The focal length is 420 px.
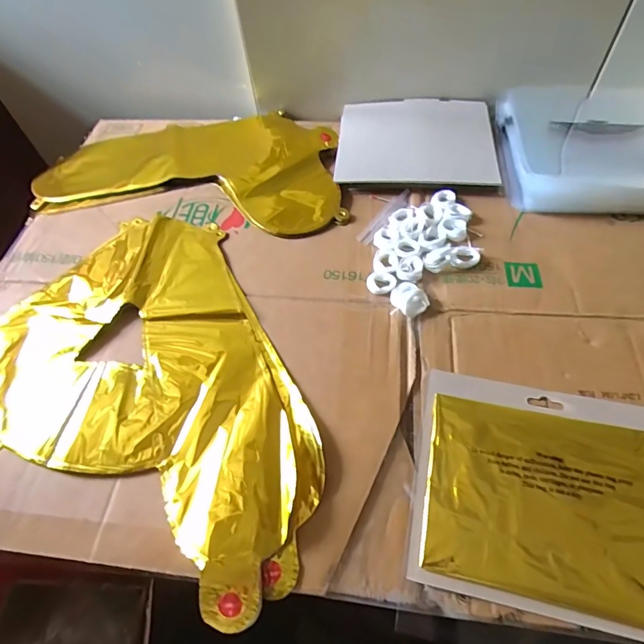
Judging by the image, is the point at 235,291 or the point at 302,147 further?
the point at 302,147

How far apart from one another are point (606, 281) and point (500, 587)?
308 millimetres

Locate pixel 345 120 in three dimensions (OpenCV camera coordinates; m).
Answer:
(0.034, -0.284, 0.596)

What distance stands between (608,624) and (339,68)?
70.4cm

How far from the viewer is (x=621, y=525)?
30.0 centimetres

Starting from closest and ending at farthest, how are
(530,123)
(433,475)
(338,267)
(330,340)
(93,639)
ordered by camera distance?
(433,475) → (330,340) → (338,267) → (530,123) → (93,639)

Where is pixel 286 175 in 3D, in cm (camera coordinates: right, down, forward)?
(-4.5, -18.8, 54.1)

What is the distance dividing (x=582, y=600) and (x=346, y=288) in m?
0.311

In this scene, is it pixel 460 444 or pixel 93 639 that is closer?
pixel 460 444

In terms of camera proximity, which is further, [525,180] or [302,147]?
[302,147]

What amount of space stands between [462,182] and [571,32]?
327 millimetres

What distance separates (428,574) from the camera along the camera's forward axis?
0.977 feet

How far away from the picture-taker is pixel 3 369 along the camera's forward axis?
0.410 m

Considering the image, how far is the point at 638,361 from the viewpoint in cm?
37.0

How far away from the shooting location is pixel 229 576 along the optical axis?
0.289 metres

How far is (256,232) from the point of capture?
1.630ft

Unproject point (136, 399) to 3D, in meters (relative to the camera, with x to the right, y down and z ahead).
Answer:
(-0.166, 0.069, 0.377)

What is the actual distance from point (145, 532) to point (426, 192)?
1.482 ft

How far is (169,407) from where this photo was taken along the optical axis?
0.374m

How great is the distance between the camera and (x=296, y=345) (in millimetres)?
403

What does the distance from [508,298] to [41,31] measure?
1.049m

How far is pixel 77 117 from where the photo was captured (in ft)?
3.364

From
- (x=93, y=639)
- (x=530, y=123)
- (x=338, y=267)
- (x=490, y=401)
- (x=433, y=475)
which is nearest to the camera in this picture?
(x=433, y=475)
